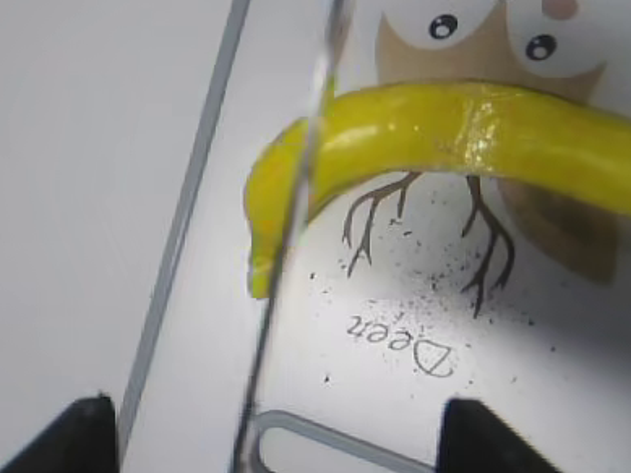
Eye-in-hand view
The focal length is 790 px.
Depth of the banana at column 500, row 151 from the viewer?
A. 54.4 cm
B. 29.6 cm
B. 29.6 cm
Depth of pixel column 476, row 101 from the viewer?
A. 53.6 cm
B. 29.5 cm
B. 29.5 cm
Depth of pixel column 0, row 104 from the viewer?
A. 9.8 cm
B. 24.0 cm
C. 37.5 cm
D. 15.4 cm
C. 37.5 cm
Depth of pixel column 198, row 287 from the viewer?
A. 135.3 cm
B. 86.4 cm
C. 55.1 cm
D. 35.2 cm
D. 35.2 cm
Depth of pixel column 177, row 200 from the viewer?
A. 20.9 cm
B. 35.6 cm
B. 35.6 cm
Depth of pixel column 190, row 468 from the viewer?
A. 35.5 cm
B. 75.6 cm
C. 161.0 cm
A. 35.5 cm
